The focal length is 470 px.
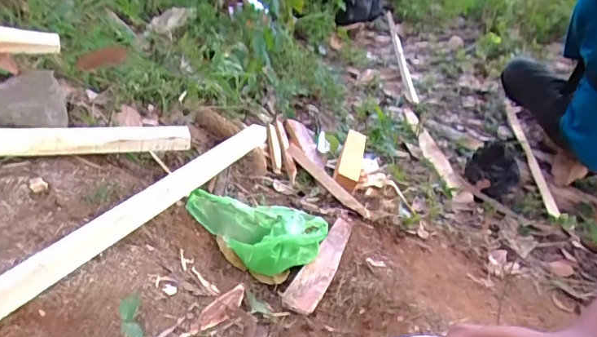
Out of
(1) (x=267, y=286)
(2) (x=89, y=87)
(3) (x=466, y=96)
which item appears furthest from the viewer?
(3) (x=466, y=96)

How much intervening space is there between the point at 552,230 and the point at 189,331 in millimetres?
1097

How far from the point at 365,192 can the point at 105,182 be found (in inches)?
25.60

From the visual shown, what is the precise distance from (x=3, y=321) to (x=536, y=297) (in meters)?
1.067

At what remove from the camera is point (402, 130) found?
1.793 m

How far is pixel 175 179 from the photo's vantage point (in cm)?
71.4

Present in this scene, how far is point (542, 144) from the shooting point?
185.4 cm

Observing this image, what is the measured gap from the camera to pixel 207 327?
62.2 centimetres

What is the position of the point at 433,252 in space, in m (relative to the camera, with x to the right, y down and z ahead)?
(0.311, 0.193, 1.078)

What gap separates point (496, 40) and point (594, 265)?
142.8 centimetres

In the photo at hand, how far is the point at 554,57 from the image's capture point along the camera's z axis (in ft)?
7.396

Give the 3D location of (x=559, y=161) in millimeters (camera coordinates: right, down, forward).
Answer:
(859, -21, 1549)

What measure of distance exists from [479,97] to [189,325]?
184.9cm

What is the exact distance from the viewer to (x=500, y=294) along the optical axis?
103.9cm

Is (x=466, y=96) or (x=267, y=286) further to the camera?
(x=466, y=96)

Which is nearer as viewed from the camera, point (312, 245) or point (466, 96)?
point (312, 245)

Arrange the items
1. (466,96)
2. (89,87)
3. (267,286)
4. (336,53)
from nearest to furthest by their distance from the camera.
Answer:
(267,286), (89,87), (466,96), (336,53)

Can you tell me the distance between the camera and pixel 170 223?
0.771m

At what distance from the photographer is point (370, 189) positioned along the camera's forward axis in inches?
46.60

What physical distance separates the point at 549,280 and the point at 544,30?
1.729 m

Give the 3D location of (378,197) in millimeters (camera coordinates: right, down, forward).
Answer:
(197, 70, 1156)

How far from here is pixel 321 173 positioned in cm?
114.1

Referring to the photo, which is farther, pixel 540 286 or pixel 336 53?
pixel 336 53
